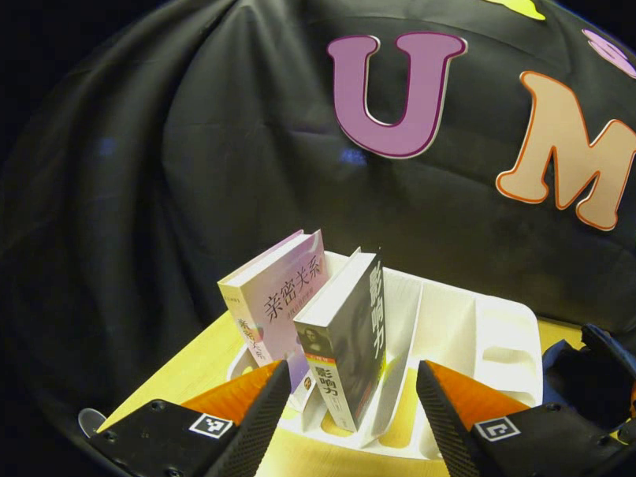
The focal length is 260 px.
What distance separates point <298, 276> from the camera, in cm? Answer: 26.4 cm
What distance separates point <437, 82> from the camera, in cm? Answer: 29.9 cm
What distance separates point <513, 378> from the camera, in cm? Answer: 18.1 cm
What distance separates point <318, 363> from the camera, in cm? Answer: 18.4 cm
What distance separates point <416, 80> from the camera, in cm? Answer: 32.1 cm
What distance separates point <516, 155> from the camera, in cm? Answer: 32.1 cm
